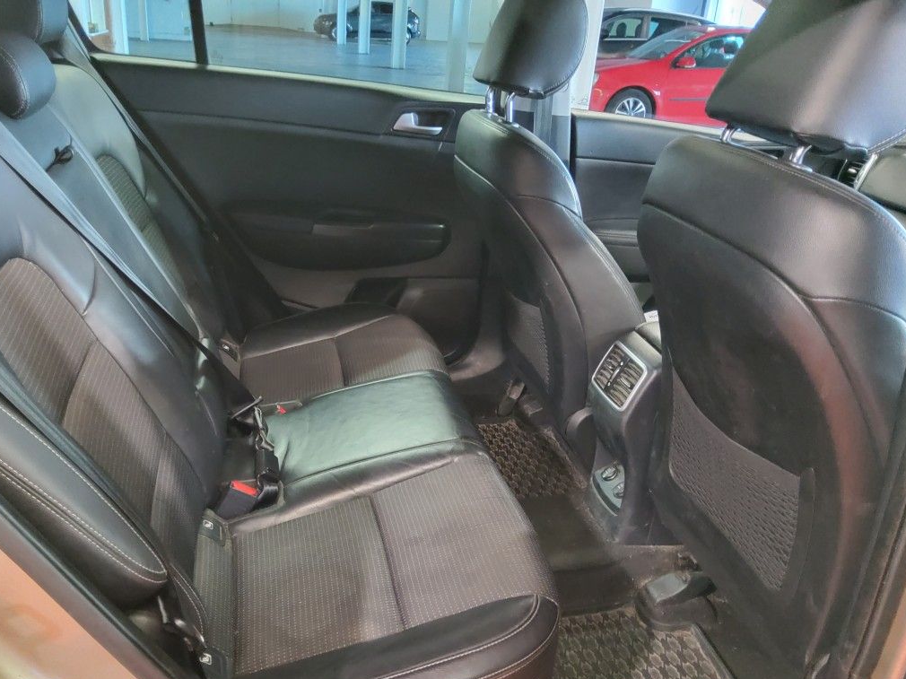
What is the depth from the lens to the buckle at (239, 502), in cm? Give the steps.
Edge pixels: (219, 499), (258, 499)
Physical size parallel to the image plane ≈ 5.8 cm
Size in the image = 258 - 219 = 39 px
Focal length ≈ 810 px
Distance from the camera = focal length × physical size / size in the image = 810 × 5.8 / 39 = 120.5 cm
